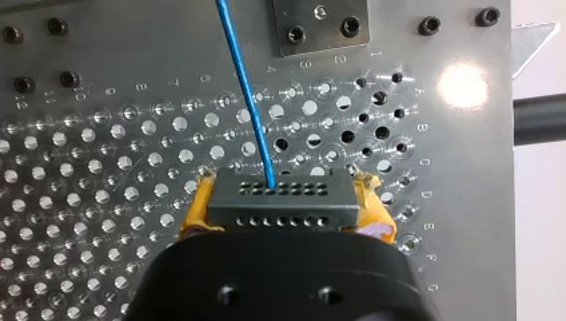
Identify whichever of the connector at [280, 213] and the desk at [100, 166] lies farther from the camera.
=> The desk is the more distant one.
What's the range from the camera to the surface at [247, 308]? Report lengths in millimetres.
=> Roughly 70 mm from the viewpoint.
Could you estimate how much farther the surface at [485, 84] is from the camera than the surface at [305, 280]? Report lengths in millimetres.
=> My estimate is 163 mm.
Under 200 mm from the camera, the surface at [337, 220]?
=> yes
How far does the desk at [100, 166] sit from the connector at [280, 213]? Report lengths in millimetres.
=> I'd say 199 mm.
Estimate depth: the surface at [517, 22]. Report lengths in millimetres.
=> 245 mm from the camera.
